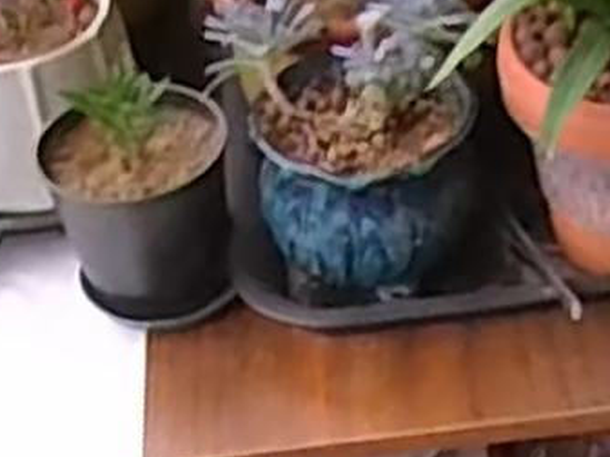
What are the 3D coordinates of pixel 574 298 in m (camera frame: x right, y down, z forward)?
(0.146, 0.038, 0.698)

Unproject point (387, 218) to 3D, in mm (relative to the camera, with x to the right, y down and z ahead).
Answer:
(45, -5, 708)

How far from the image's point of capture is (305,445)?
0.71 meters

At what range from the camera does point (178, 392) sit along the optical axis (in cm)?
74.8

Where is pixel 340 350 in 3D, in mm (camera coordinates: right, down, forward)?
(21, 71, 756)

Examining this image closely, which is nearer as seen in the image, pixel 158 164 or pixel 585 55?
pixel 585 55

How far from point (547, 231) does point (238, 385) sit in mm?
208

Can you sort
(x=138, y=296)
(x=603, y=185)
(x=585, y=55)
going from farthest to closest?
(x=138, y=296)
(x=603, y=185)
(x=585, y=55)

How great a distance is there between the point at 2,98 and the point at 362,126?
0.774 ft

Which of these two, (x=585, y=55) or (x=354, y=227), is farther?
(x=354, y=227)

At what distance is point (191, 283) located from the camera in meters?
0.77

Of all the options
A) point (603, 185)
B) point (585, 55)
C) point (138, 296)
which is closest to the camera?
point (585, 55)

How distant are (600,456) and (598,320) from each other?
60.1 cm

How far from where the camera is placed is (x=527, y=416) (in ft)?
2.34

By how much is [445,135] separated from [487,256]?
11.0 cm

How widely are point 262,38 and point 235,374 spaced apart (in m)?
0.19

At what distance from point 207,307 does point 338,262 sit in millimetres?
103

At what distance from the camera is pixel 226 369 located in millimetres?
762

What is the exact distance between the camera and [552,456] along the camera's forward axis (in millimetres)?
1362

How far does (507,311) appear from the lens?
2.439 feet

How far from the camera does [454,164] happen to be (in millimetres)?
718

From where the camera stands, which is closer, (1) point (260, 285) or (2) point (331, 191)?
(2) point (331, 191)

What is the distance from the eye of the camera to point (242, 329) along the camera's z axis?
78.2 cm
